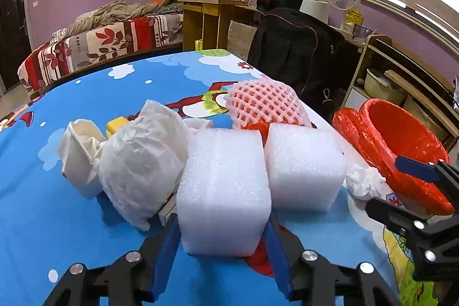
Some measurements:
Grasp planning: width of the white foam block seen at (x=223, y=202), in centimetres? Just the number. 5.1
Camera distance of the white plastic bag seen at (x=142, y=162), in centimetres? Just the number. 11.8
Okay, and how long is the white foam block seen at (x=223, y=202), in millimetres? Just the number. 95
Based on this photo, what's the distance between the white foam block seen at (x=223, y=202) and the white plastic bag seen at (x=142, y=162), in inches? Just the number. 2.2
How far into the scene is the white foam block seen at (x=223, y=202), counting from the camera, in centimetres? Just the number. 10.5
